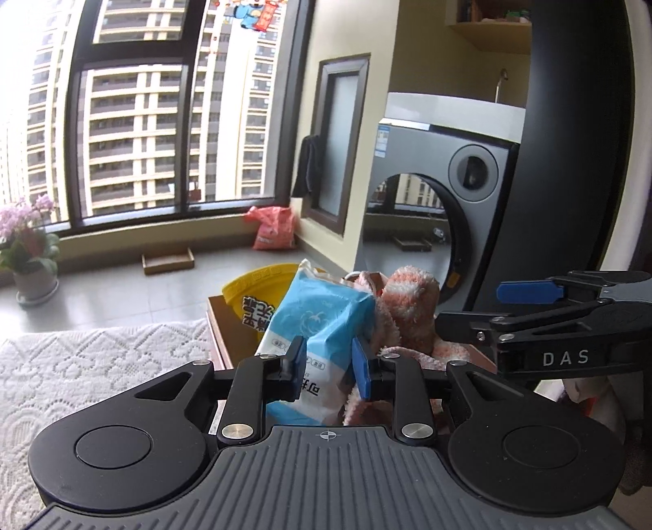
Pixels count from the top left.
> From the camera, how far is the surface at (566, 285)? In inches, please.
6.9 inches
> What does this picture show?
A robot gripper faces a box holding a blue-and-white pack, a yellow package and pink fluffy fabric, in a bright room with a front-loading washer or dryer and a large window.
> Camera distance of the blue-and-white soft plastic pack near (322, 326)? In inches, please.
7.1 inches
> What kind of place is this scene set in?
It is a bright, tiled indoor space in a home, beside a large window.
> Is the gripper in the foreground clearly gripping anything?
No, its jaws are open and it does not clearly hold anything.
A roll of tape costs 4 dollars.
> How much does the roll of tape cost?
4 dollars
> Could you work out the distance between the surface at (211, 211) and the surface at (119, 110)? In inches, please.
34.1 inches
